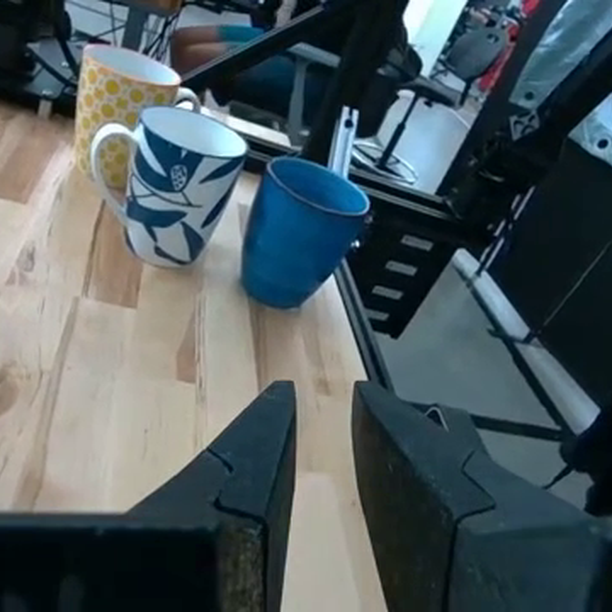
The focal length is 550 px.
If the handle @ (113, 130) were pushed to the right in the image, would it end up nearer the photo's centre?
yes
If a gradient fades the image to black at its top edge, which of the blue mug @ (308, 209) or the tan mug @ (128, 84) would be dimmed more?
the tan mug
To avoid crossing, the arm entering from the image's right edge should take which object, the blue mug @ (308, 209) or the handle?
the blue mug
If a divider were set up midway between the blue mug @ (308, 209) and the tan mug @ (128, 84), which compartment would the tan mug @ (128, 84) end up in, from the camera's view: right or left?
left
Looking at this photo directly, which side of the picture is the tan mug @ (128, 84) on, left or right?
left
